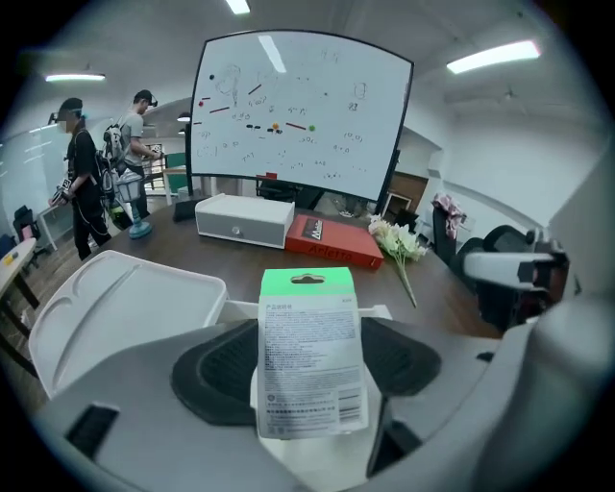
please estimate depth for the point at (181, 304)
~120mm
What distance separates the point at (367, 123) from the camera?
~574mm
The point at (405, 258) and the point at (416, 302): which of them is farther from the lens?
the point at (405, 258)
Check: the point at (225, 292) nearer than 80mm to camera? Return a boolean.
false
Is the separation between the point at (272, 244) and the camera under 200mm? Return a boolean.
false
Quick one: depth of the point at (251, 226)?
~324mm
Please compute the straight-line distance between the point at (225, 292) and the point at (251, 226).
~220mm
